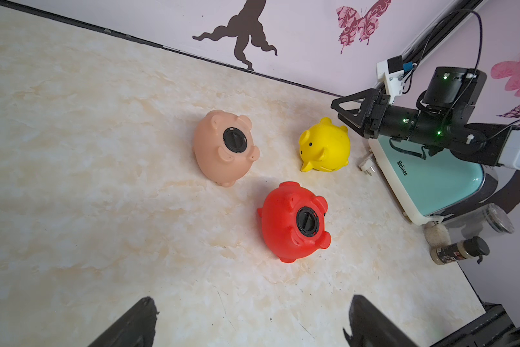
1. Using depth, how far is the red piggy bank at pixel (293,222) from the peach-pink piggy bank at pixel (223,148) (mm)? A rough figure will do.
150 millimeters
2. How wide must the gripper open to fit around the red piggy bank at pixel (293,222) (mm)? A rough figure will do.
115 millimeters
